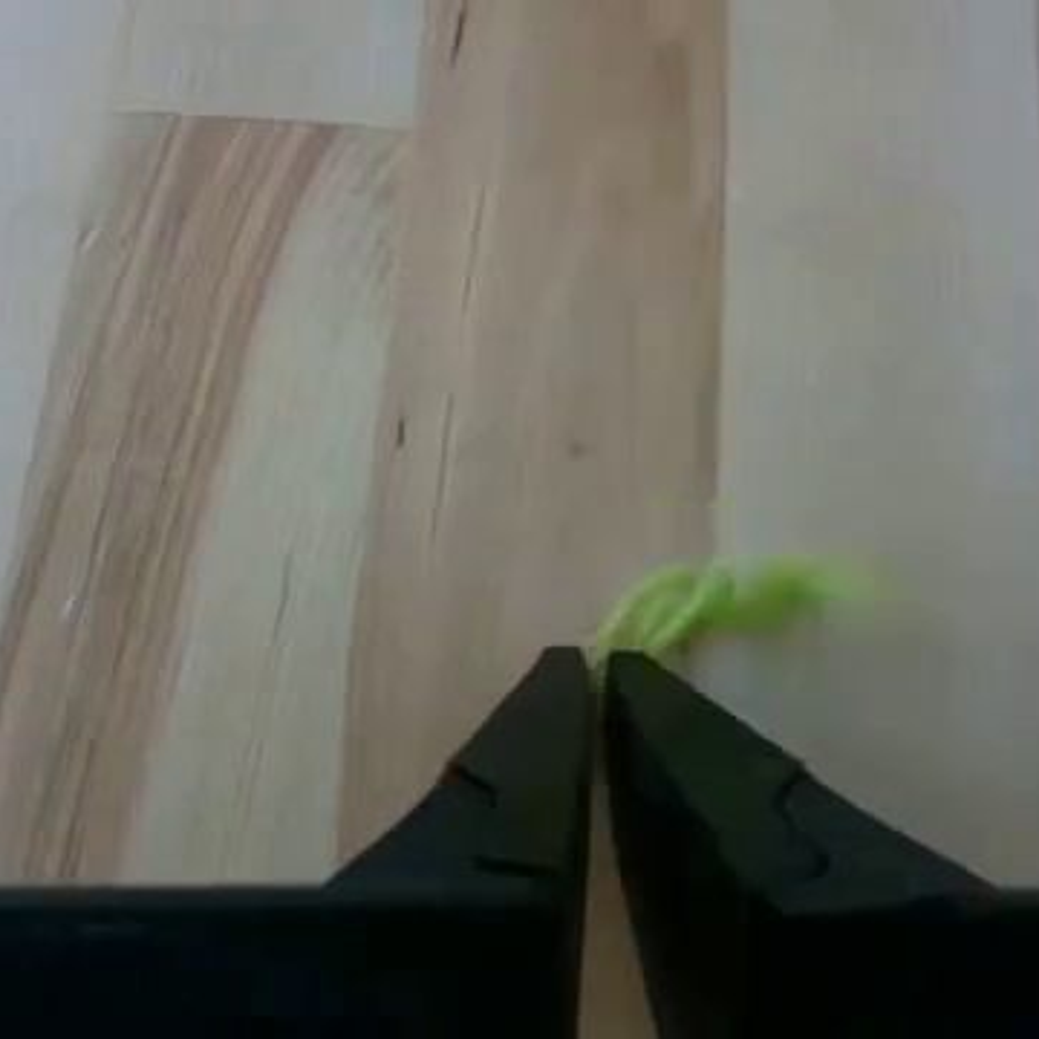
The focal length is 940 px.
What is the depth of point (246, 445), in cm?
11.8
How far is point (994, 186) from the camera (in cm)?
12.5
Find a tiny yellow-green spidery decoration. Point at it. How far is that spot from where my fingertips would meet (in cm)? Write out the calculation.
Where the fingertips would meet: at (599, 692), depth ≈ 11.0 cm
Tiny yellow-green spidery decoration: at (725, 601), depth ≈ 11.3 cm
Forward = object depth - fingertip depth = 11.3 - 11.0 = 0.3 cm
Right of the fingertips ≈ 1.6 cm
Down from the fingertips ≈ -1.0 cm
Total distance = √(forward² + right² + down²) = √(0.3² + 1.6² + (-1.0)²) = 1.9 cm
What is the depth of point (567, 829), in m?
0.065
